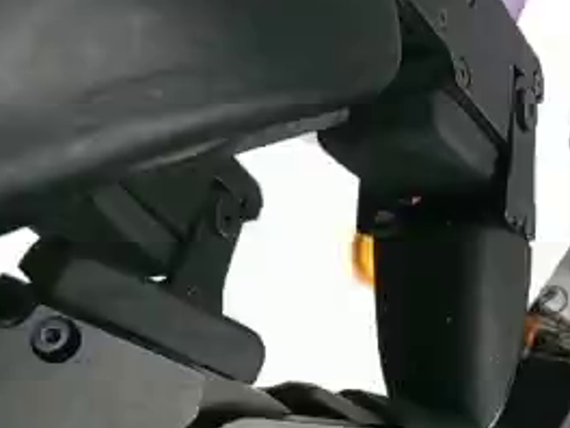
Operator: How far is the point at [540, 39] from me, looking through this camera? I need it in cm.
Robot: 53.1 cm
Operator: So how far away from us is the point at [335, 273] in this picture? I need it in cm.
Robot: 42.9 cm
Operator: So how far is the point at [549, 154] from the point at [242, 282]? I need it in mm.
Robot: 360 mm
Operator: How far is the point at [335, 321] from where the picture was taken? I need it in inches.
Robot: 17.8 in
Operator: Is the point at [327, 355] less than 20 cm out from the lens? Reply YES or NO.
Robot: NO
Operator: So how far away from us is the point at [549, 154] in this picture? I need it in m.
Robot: 0.641 m
